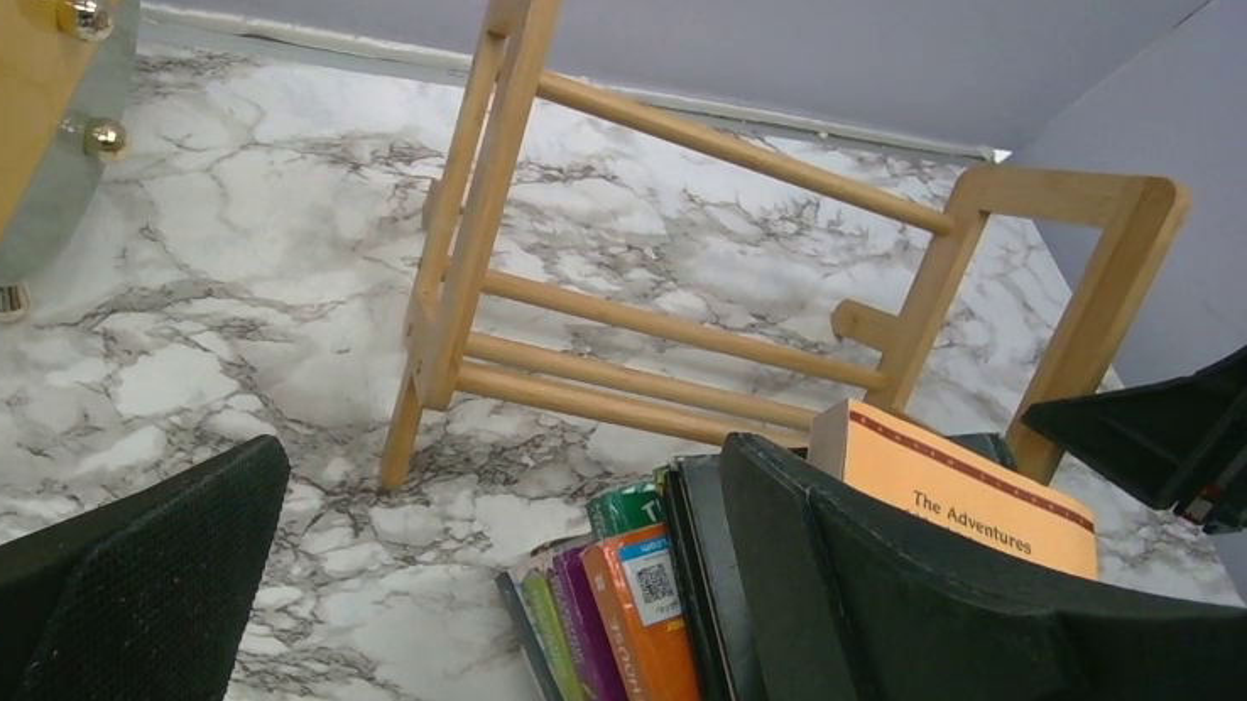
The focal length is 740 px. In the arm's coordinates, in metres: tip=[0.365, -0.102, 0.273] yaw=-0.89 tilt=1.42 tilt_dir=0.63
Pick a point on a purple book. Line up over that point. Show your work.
Purple book: at (587, 641)
Going straight down, the gripper lands at: (333, 647)
Gap right in the image ≈ 0.088 m
Gap up in the image ≈ -0.009 m
Image right, in the arm's axes = (cos(yaw), sin(yaw)) = (cos(-0.89), sin(-0.89)) = (0.629, -0.777)
Image up, in the arm's axes = (-sin(yaw), cos(yaw)) = (0.777, 0.629)
Move = gap right · image right + gap up · image up = 0.088 · (0.629, -0.777) + (-0.009) · (0.777, 0.629) = (0.048, -0.074) m
Goal = tip + move = (0.365, -0.102) + (0.048, -0.074) = (0.413, -0.176) m
Length of the move = √(0.048² + (-0.074)²) = 0.088 m
Already lined up (within 0.02 m)? 0.088 ≥ 0.02, so no
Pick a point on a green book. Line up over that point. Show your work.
Green book: at (543, 612)
Going straight down, the gripper lands at: (333, 647)
Gap right in the image ≈ 0.082 m
Gap up in the image ≈ 0.009 m
Image right, in the arm's axes = (cos(yaw), sin(yaw)) = (cos(-0.89), sin(-0.89)) = (0.629, -0.777)
Image up, in the arm's axes = (-sin(yaw), cos(yaw)) = (0.777, 0.629)
Move = gap right · image right + gap up · image up = 0.082 · (0.629, -0.777) + 0.009 · (0.777, 0.629) = (0.059, -0.058) m
Goal = tip + move = (0.365, -0.102) + (0.059, -0.058) = (0.424, -0.160) m
Length of the move = √(0.059² + (-0.058)²) = 0.083 m
Already lined up (within 0.02 m)? 0.083 ≥ 0.02, so no
